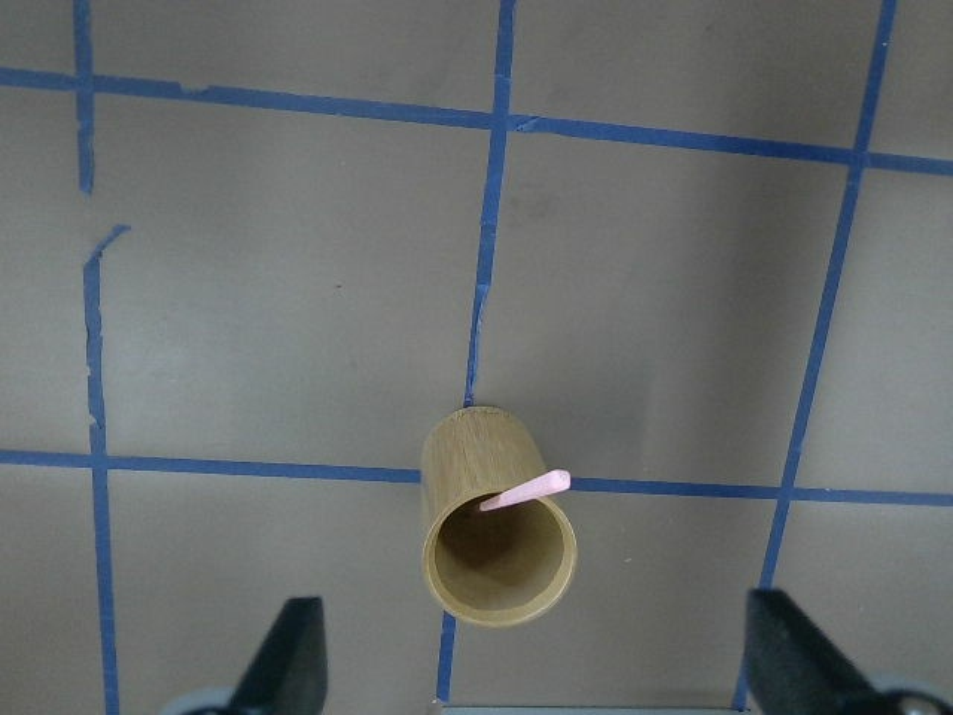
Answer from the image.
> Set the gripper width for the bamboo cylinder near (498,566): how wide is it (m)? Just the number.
0.073
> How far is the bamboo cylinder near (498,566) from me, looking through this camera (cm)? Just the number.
41.9
